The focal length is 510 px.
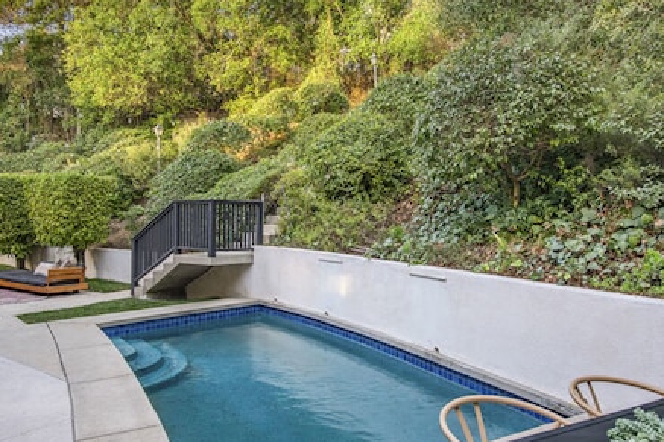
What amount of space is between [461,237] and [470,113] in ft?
4.59

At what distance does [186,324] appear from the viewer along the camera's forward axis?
23.6ft

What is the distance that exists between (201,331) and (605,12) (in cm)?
681

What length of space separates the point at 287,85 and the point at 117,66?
18.8ft

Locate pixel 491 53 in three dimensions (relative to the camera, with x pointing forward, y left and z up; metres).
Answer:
(5.30, -1.65, 1.73)

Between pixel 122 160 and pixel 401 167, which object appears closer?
pixel 401 167

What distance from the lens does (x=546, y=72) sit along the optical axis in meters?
4.90

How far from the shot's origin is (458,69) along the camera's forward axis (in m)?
5.47

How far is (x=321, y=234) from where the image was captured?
7.46 meters

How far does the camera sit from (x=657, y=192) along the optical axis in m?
4.39

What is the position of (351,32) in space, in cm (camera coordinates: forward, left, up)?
(1424, -54, 525)

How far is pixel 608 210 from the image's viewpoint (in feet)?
15.7

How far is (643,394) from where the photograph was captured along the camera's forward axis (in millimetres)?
3561

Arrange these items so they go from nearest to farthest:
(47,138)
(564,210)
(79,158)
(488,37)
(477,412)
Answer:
(477,412)
(564,210)
(488,37)
(79,158)
(47,138)

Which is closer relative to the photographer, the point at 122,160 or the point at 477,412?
the point at 477,412

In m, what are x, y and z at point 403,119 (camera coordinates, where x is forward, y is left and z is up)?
(8.45, -1.18, 1.68)

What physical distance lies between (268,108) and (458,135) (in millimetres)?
8642

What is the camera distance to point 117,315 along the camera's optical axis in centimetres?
694

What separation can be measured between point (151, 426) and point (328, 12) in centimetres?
1394

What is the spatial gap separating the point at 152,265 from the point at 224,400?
4.50 metres

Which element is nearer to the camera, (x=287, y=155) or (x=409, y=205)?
(x=409, y=205)

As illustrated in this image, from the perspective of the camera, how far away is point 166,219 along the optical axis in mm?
8322

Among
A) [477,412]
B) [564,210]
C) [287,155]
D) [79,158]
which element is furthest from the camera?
[79,158]
